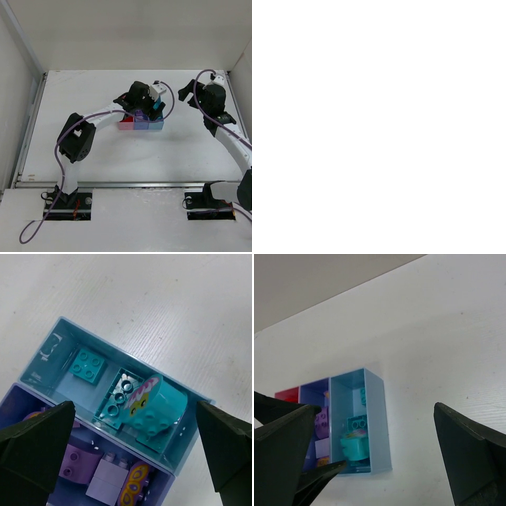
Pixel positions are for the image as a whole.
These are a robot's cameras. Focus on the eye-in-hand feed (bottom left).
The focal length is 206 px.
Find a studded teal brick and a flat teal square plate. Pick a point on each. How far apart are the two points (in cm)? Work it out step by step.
Studded teal brick: at (115, 401), depth ≈ 23.1 cm
Flat teal square plate: at (88, 364), depth ≈ 23.7 cm
Gap in the image plane ≈ 5.2 cm
Depth gap = 23.7 − 23.1 = 0.6 cm
Total distance = √(gap in the image plane² + depth gap²) = √(5.2² + 0.6²) = 5.2 cm
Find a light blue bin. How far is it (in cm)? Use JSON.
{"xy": [48, 356], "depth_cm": 20.5}
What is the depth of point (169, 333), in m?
0.269
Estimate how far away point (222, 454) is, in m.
0.103
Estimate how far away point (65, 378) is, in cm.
25.3
